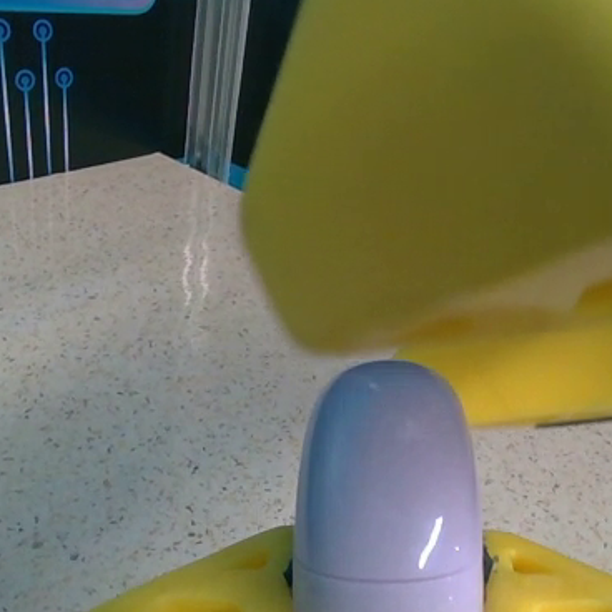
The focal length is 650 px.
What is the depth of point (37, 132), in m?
0.562
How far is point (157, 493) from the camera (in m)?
0.323
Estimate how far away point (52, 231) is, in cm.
50.9
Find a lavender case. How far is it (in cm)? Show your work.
Pixel: (386, 549)
Endpoints: (295, 546), (483, 546)
Apparent size = 483 - 295 = 188 px
Physical size ≈ 1.9 cm
Distance from the camera = focal length × physical size / apparent size = 650 × 1.9 / 188 = 6.6 cm
